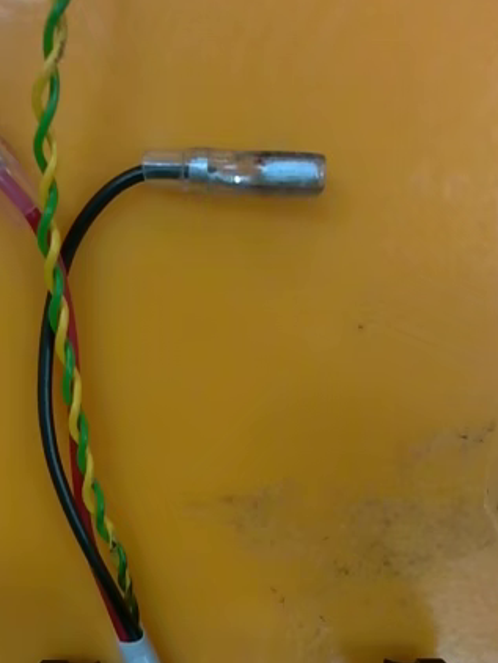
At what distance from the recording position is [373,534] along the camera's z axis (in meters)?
0.092

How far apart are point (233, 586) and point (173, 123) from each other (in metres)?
0.067

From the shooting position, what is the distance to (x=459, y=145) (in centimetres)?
8.2

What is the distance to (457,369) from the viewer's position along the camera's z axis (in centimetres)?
8.8

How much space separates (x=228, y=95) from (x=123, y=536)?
63mm

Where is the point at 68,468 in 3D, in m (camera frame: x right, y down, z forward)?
(-0.026, 0.020, 0.089)

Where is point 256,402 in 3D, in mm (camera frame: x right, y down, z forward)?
(1, 10, 88)

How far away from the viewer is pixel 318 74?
0.080 metres

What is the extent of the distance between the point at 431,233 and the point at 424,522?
4.3 cm

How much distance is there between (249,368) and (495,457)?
0.128 ft

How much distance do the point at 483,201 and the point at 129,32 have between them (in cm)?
5.0

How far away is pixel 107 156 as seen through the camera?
0.264ft

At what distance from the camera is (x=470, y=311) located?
0.086 metres

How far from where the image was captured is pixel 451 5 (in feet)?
0.258

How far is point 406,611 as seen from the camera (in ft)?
0.312

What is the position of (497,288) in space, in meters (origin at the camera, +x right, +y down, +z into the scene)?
(0.034, -0.006, 0.086)

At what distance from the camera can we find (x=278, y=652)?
3.77 inches
